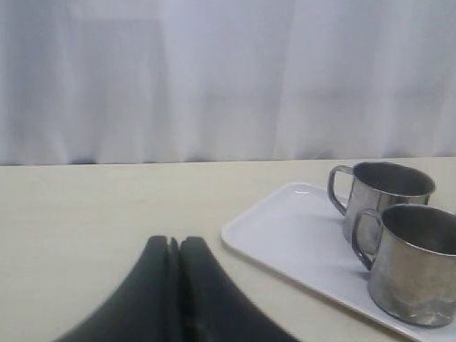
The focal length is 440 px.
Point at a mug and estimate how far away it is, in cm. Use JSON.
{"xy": [422, 265], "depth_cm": 38.1}
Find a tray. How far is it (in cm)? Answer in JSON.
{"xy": [290, 231], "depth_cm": 54.2}
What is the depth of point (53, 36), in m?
0.623
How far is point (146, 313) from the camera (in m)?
0.077
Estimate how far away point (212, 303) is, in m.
0.082
